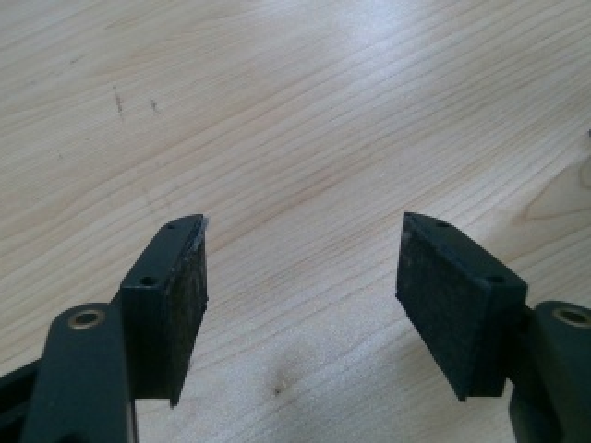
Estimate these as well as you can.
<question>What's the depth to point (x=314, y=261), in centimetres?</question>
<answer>16.9 centimetres.</answer>
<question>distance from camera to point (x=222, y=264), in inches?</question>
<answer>6.9 inches.</answer>
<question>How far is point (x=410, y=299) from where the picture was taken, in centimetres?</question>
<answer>10.5 centimetres.</answer>
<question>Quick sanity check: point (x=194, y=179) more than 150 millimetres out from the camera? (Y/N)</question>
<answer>Y.</answer>
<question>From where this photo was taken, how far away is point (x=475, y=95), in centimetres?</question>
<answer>20.5 centimetres.</answer>
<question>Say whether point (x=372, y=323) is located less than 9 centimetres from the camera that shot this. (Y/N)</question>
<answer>N.</answer>
